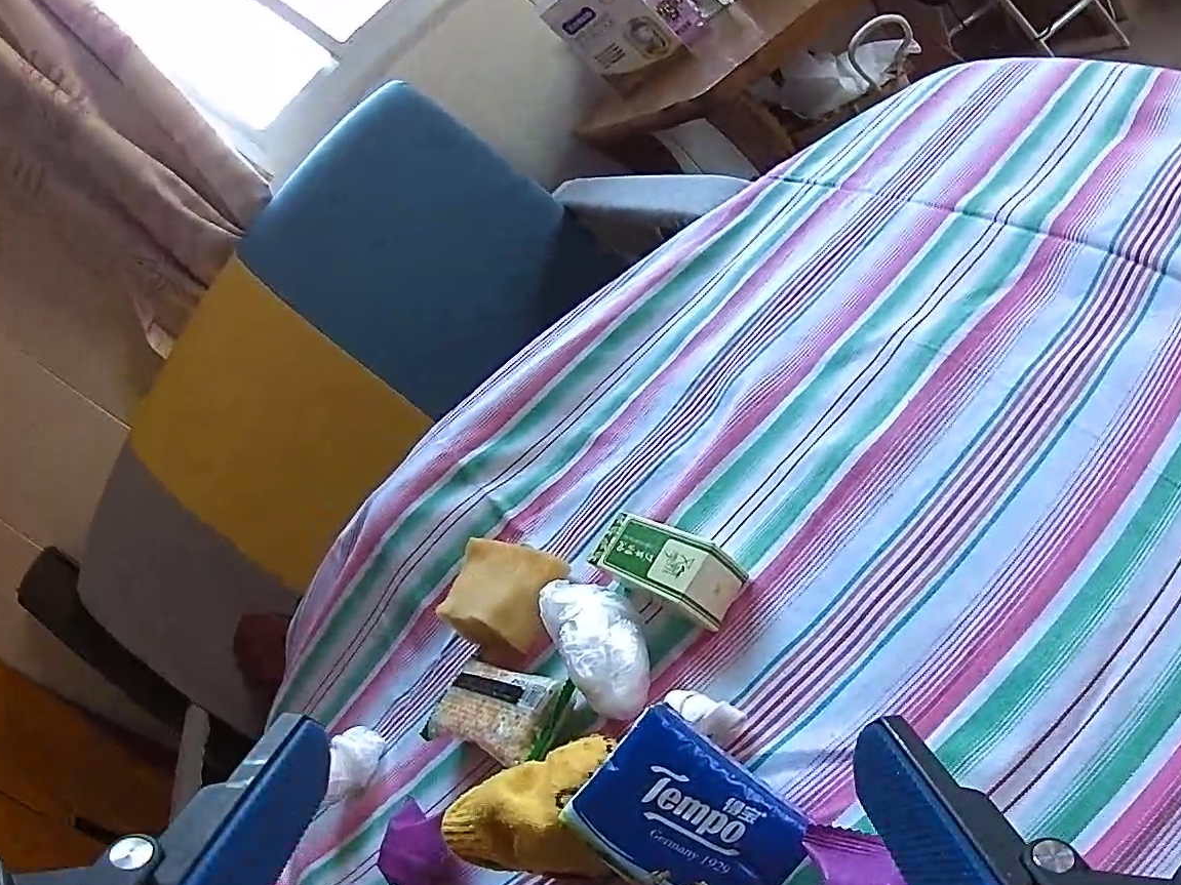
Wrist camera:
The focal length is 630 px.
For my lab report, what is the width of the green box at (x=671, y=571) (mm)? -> 32 millimeters
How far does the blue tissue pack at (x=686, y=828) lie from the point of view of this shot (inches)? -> 7.3 inches
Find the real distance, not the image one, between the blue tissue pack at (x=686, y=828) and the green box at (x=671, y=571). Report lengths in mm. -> 115 millimeters
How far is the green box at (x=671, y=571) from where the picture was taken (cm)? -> 27.0 centimeters
